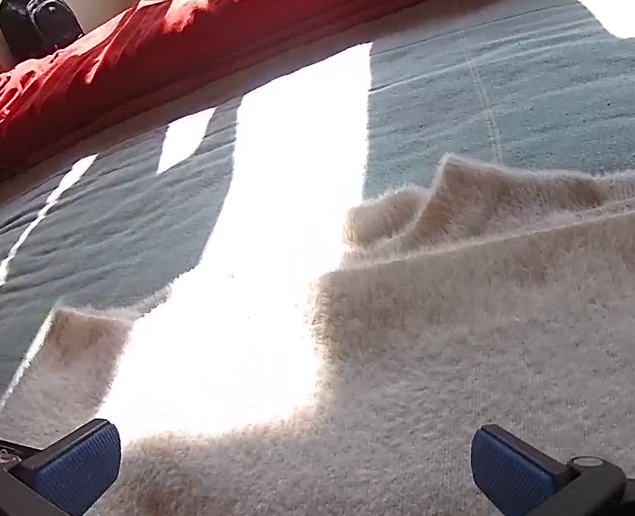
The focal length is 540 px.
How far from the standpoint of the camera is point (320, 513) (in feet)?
0.577

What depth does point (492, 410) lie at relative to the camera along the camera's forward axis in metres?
0.181

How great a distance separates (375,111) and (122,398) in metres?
0.345

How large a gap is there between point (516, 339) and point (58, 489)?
0.556 feet

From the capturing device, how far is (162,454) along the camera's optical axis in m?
0.231

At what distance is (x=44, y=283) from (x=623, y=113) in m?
0.568

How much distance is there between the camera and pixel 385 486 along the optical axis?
174 millimetres

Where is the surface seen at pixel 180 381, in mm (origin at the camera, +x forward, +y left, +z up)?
(266, 69, -62)

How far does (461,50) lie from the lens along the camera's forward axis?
0.523 meters

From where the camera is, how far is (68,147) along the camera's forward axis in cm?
98.5

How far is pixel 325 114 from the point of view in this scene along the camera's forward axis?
541 millimetres

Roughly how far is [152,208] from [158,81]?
0.404 meters

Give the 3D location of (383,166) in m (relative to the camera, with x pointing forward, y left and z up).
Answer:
(0.415, -0.051, 0.071)

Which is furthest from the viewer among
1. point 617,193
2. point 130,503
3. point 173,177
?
point 173,177

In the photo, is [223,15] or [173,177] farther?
[223,15]

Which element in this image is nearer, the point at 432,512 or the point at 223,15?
the point at 432,512

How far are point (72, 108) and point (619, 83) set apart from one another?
91.9 cm

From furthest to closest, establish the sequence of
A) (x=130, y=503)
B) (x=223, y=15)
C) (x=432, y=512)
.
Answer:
(x=223, y=15) > (x=130, y=503) > (x=432, y=512)

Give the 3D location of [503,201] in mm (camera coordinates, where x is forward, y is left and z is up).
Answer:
(291, -103, 32)

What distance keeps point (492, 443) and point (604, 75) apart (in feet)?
1.250

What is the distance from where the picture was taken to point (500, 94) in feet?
1.399

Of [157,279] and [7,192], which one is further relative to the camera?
[7,192]

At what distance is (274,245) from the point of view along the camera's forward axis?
38.9 centimetres
